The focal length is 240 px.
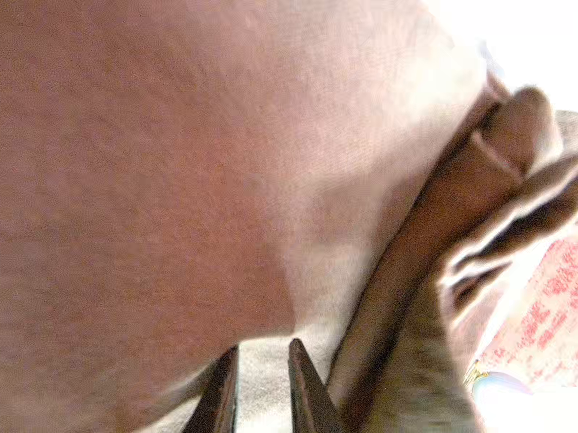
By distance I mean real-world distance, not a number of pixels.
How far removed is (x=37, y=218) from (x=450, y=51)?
13.1 centimetres

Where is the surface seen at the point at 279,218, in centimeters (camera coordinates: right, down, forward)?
(-0.4, 0.1, 8.2)

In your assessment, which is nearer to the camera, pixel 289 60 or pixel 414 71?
pixel 289 60

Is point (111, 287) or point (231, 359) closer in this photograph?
point (111, 287)

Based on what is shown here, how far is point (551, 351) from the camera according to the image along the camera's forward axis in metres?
0.551

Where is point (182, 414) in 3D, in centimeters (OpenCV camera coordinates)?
(-3.9, 6.7, 8.5)

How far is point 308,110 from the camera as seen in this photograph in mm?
73

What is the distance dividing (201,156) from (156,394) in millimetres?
73

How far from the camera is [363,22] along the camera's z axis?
7.2 centimetres

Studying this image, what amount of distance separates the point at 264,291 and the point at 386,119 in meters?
0.071

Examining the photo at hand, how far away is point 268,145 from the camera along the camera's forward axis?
0.070 m

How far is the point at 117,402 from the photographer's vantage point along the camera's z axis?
6.9cm

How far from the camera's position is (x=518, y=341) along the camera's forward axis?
0.567m

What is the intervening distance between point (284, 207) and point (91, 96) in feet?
0.184

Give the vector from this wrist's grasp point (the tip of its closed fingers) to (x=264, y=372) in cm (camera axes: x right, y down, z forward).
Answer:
(0.0, 1.2, 1.0)

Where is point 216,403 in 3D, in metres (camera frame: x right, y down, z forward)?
(-0.019, 0.047, 0.064)

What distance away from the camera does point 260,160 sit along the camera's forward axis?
70 millimetres

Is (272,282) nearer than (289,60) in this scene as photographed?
No

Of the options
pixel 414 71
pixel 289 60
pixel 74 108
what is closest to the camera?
pixel 74 108

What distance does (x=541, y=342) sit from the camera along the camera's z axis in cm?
56.0

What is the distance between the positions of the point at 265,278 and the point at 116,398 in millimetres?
56

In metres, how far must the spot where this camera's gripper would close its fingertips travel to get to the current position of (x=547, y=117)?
0.132

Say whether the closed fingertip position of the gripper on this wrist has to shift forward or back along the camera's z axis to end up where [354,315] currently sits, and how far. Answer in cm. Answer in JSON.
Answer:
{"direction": "forward", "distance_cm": 3.9}

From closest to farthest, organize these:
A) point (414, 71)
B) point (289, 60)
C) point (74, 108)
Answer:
point (74, 108), point (289, 60), point (414, 71)

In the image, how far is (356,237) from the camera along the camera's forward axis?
0.106 meters

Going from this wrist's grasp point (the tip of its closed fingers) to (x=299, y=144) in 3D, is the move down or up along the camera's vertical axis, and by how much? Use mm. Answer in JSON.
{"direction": "up", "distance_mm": 71}
